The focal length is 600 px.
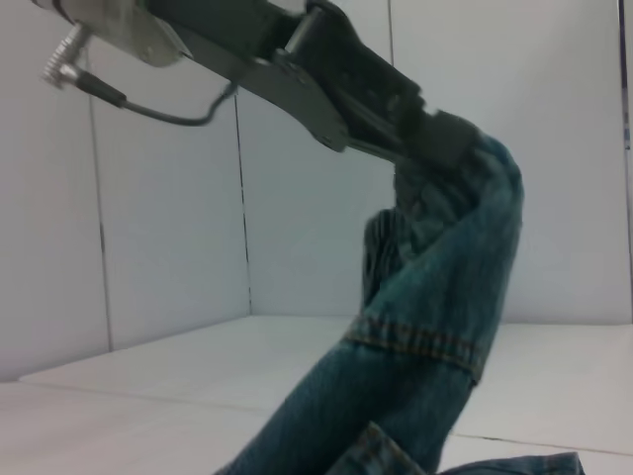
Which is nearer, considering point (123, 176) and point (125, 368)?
point (125, 368)

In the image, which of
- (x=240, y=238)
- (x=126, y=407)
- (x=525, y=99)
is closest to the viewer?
(x=126, y=407)

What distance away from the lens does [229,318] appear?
1339mm

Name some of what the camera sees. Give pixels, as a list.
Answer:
- shorts (435, 297)

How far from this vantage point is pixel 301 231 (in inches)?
51.94

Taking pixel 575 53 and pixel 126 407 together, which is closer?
pixel 126 407

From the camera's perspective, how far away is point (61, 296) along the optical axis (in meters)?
0.99

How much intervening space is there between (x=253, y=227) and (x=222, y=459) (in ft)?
2.94

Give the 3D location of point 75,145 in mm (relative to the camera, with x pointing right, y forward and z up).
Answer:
(-418, 1024, 158)

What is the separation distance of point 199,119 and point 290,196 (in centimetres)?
25.5

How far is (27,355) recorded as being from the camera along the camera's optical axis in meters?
0.93

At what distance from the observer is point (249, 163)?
4.535ft

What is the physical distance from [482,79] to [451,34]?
0.11 m

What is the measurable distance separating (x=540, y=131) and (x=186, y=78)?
0.71m

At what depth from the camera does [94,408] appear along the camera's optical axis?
2.325ft

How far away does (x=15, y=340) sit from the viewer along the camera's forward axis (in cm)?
91.9

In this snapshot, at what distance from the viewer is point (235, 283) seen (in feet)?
4.45

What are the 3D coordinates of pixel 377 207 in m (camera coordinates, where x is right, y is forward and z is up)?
(0.112, 1.223, 0.065)
